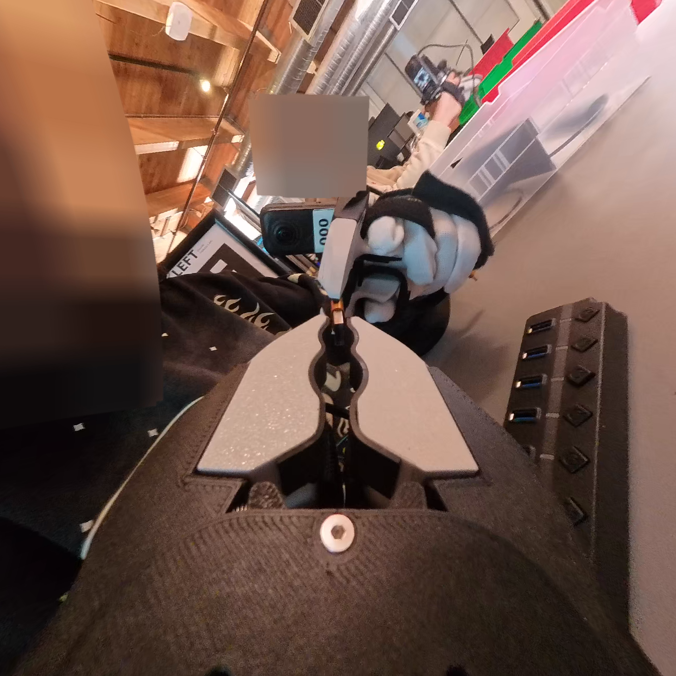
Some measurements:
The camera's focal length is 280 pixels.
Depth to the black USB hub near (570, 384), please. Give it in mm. Estimated at 147 mm.
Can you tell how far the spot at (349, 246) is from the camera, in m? I'd estimate 0.152 m.
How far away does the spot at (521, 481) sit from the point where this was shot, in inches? About 2.5 in from the camera.
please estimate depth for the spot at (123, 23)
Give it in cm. 253.4 cm from the camera.
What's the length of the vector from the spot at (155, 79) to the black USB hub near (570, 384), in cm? roughly 474.4 cm
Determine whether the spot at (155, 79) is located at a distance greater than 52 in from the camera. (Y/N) Y.
